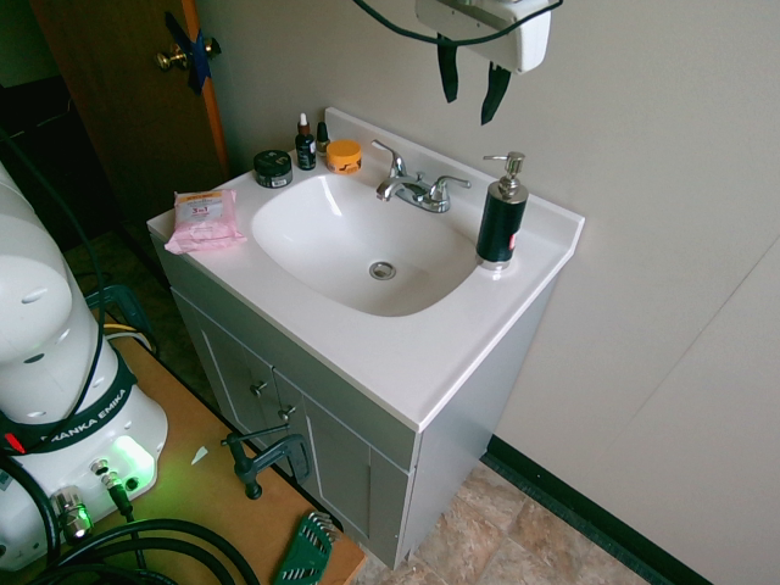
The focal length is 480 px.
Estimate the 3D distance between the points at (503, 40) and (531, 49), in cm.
3.5
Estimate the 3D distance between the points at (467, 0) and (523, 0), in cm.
8.9
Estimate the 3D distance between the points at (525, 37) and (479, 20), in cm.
7.4
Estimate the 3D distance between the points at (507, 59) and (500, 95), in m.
0.070
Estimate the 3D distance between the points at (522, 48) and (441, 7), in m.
0.138
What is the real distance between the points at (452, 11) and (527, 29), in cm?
12.1
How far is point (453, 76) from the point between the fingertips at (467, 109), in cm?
5.0
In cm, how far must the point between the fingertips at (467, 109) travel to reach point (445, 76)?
5.4
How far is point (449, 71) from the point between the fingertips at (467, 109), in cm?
5.7
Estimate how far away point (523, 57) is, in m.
0.531
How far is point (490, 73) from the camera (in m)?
0.595
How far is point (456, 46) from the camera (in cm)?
64.6
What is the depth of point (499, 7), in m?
0.517
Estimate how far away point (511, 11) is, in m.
0.505
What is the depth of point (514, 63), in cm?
54.6
